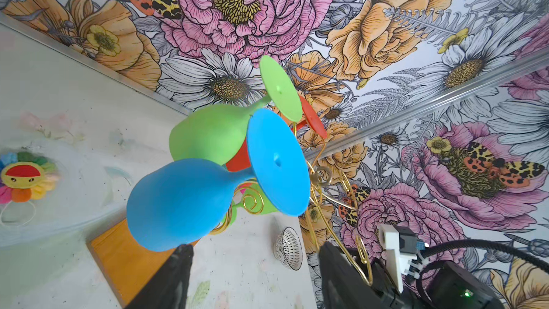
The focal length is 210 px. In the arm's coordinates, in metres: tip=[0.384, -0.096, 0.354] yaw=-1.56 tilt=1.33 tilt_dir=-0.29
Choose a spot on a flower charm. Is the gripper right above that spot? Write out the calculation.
Flower charm: pixel (19, 177)
Going straight down, the gripper lands at: (42, 308)
Gap right in the picture ≈ -0.097 m
Gap up in the picture ≈ 0.122 m
Picture right, in the arm's axes = (cos(yaw), sin(yaw)) = (cos(-1.56), sin(-1.56)) = (0.011, -1.000)
Picture up, in the arm's axes = (-sin(yaw), cos(yaw)) = (1.000, 0.011)
Move = gap right × picture right + gap up × picture up = -0.097 × (0.011, -1.000) + 0.122 × (1.000, 0.011) = (0.121, 0.098) m
New position = tip + move = (0.384, -0.096) + (0.121, 0.098) = (0.505, 0.002) m
Distance to move = √(0.121² + 0.098²) = 0.156 m
Lined up (within 0.02 m)? 0.156 ≥ 0.02, so no
